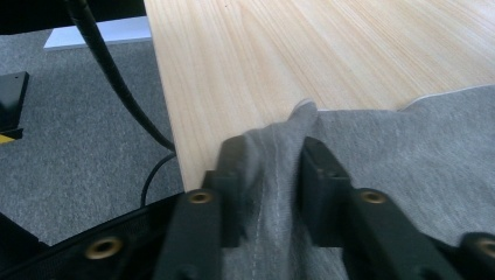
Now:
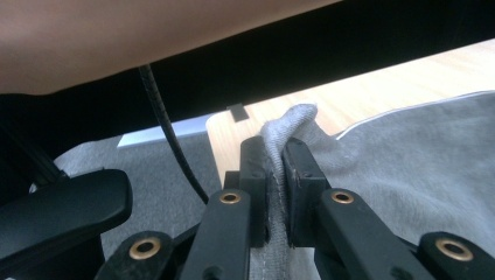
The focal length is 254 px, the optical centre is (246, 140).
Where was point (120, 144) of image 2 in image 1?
[49, 44]
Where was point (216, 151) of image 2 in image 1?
[154, 19]
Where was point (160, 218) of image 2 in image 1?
[106, 136]
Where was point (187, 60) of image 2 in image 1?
out of view
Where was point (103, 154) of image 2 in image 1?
[25, 56]
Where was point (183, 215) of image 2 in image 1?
[134, 133]
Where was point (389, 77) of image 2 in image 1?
out of view
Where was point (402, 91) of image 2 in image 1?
out of view
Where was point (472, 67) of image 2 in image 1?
out of view
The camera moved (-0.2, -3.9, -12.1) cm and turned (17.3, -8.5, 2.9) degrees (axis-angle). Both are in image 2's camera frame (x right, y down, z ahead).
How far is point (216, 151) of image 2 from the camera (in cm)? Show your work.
Match in image 1: (154, 19)
Lens distortion: small
With the camera's turn undone = (154, 19) rotated by (-17.3, 8.5, -2.9) degrees = (197, 110)
Shift in y = 110 - 151 = -41 px
Pixels from centre = 110 - 140 = -30 px
Depth = (focal length × move down - pixels from centre × move ahead) / shift = (254 × (-3.9) - (-30) × (-12.1)) / (-41) = (-990.6 - 363) / (-41) = -1353.6 / (-41) = 33.0 cm
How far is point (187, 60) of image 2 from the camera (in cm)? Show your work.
Match in image 1: out of view, so can't triangulate
Depth ≈ 101.8 cm
